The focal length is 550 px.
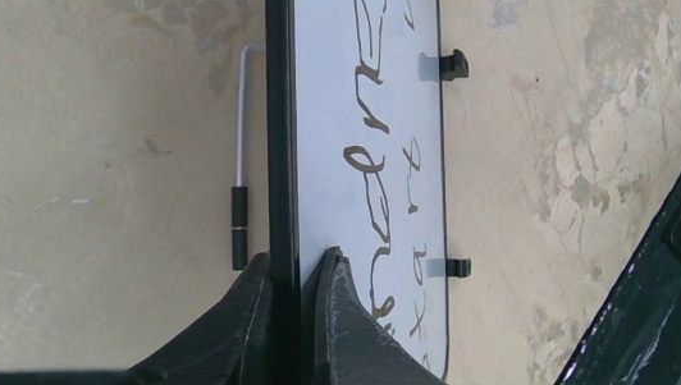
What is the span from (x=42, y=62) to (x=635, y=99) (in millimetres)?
497

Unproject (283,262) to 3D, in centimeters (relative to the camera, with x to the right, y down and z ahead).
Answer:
(-1.3, 1.5, 12.2)

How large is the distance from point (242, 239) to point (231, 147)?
6.1cm

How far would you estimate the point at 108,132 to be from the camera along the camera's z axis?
332mm

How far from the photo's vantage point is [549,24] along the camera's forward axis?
0.48 metres

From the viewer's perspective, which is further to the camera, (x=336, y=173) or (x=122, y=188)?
(x=122, y=188)

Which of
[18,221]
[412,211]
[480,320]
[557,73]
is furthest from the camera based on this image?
[557,73]

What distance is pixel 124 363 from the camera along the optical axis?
334 millimetres

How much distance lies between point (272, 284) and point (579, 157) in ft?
1.43

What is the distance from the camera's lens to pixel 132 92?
33.7 centimetres

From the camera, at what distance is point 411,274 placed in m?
0.25

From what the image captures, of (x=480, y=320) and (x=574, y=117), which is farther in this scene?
(x=574, y=117)

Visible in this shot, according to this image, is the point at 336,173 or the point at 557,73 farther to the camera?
the point at 557,73

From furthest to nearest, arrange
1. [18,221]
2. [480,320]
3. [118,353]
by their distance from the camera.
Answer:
1. [480,320]
2. [118,353]
3. [18,221]

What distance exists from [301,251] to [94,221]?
0.25 metres

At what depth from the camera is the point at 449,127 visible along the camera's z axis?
433 millimetres

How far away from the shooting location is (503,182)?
0.45m

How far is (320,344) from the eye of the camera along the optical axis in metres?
0.09

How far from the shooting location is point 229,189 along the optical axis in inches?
14.22

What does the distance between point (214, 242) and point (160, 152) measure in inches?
2.62

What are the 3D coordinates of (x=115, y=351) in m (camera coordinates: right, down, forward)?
(-0.136, 0.096, 0.332)

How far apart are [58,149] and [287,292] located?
0.846ft

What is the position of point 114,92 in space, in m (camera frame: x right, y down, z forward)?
(-0.139, -0.062, 0.333)
